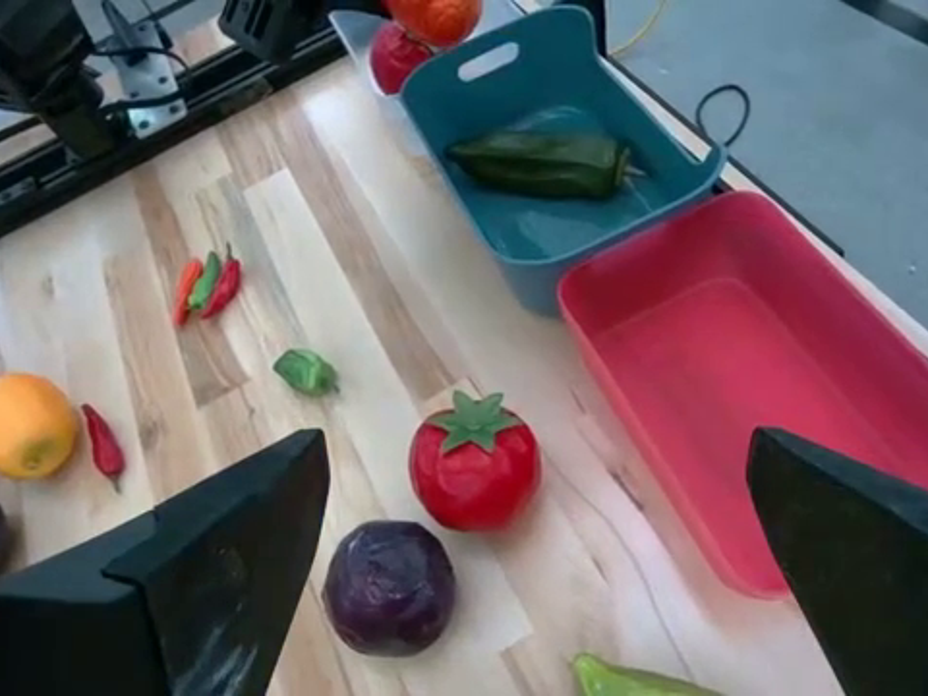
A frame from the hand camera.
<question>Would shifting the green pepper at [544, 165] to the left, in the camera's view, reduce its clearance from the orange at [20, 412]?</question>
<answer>yes</answer>
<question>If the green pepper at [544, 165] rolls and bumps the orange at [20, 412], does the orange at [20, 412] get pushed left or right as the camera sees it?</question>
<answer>left</answer>
